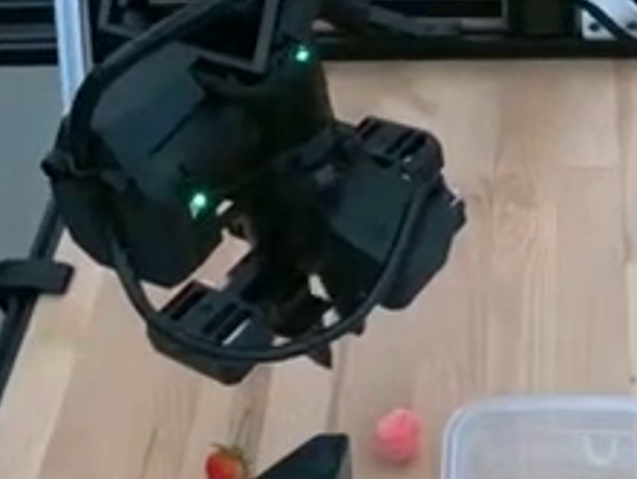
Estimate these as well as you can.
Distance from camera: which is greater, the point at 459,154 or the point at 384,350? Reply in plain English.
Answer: The more distant is the point at 459,154.
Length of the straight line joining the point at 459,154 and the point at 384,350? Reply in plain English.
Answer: Close to 18.2 cm.
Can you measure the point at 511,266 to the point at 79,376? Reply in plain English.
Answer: roughly 30.4 cm
